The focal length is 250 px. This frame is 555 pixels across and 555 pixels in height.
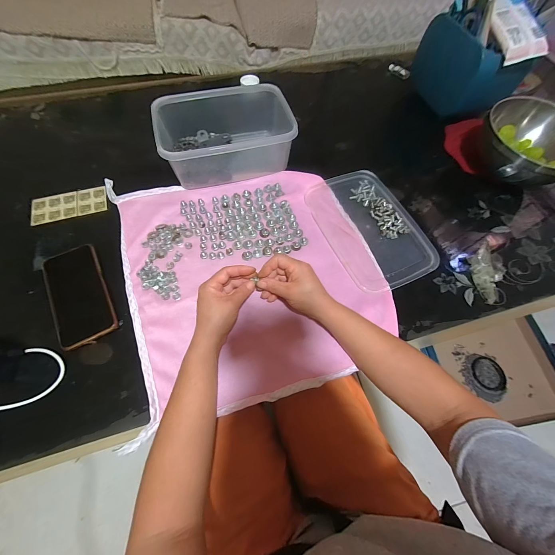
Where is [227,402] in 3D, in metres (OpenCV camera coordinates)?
(-0.068, 0.170, 0.344)

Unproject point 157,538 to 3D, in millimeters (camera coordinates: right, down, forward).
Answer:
(-110, 240, 232)

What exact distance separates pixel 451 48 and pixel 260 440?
0.815 m

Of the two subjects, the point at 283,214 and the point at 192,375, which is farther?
the point at 283,214

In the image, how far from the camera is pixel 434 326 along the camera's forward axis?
0.400 metres

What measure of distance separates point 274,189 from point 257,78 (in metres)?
0.348

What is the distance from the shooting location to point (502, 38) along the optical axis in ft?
1.498

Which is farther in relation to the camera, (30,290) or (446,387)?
(30,290)

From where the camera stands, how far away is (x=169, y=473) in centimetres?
26.3

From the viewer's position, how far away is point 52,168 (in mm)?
494

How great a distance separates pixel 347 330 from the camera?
347mm

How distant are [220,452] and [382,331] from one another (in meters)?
0.289

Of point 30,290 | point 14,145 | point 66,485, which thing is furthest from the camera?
point 66,485

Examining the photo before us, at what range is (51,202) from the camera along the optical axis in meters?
0.468

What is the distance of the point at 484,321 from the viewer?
2.787 feet

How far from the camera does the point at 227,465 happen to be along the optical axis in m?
0.357

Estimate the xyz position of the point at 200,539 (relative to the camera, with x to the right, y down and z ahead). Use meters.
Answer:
(-0.075, 0.254, 0.244)

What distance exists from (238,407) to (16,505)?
0.711 metres

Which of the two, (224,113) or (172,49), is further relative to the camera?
(172,49)

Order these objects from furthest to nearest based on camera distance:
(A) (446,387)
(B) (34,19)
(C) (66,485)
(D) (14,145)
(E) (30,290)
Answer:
(B) (34,19) > (C) (66,485) > (D) (14,145) > (E) (30,290) > (A) (446,387)

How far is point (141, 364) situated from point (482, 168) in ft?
2.313

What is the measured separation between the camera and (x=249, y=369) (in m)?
0.356

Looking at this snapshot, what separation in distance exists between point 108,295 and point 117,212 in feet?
0.526
